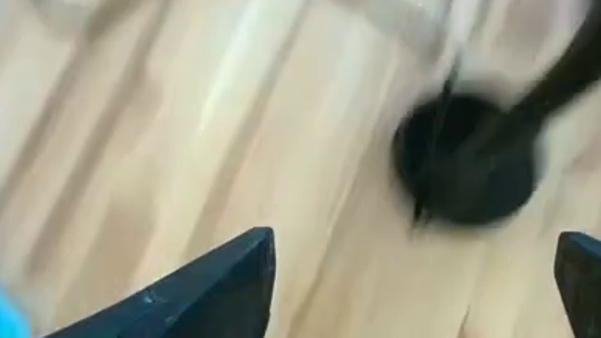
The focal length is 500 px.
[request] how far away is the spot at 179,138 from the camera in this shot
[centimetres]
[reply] Roughly 44.1 centimetres.
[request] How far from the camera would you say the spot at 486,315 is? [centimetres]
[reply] Roughly 40.8 centimetres.
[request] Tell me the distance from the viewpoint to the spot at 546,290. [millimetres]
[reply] Roughly 410 millimetres.
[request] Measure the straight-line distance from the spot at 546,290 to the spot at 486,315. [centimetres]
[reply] Roughly 5.8 centimetres.
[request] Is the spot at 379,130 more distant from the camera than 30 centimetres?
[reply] Yes.
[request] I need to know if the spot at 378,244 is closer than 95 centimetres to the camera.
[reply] Yes.
